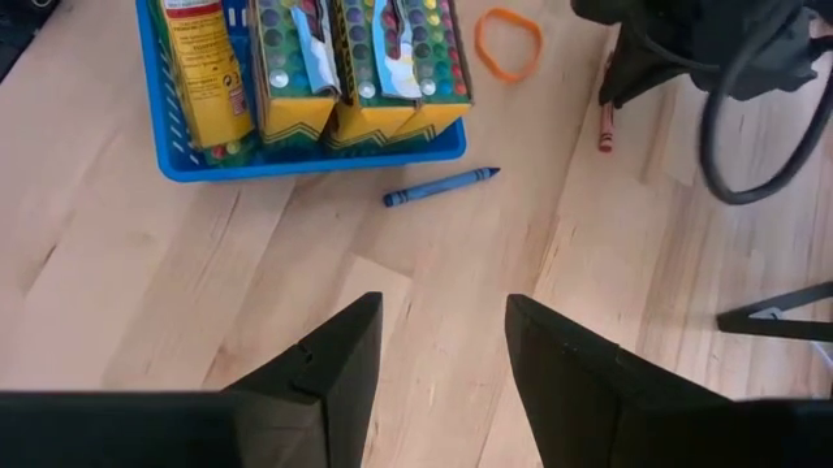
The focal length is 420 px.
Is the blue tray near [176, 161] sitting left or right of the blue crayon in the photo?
left
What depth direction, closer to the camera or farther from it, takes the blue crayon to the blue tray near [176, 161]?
closer
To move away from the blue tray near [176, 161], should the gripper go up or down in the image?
down
